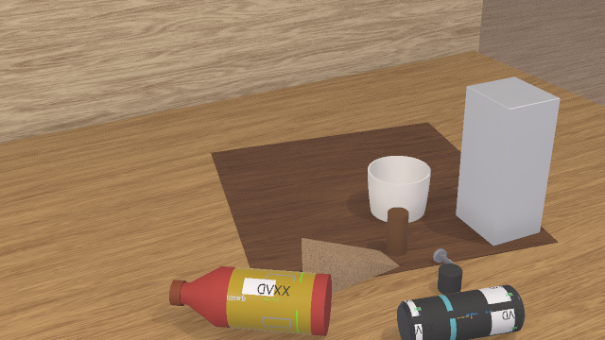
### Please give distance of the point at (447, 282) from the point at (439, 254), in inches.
Roughly 2.6 in.

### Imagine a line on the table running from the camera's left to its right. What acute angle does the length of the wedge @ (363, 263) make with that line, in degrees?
Roughly 31 degrees.

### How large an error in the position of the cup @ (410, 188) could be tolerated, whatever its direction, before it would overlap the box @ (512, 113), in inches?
Roughly 1.6 in.

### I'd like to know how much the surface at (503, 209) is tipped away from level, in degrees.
Roughly 90 degrees.

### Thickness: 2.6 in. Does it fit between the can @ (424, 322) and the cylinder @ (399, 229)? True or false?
True.

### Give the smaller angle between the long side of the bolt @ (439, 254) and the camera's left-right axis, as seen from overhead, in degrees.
Roughly 62 degrees.

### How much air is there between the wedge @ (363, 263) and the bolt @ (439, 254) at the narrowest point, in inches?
Roughly 1.8 in.

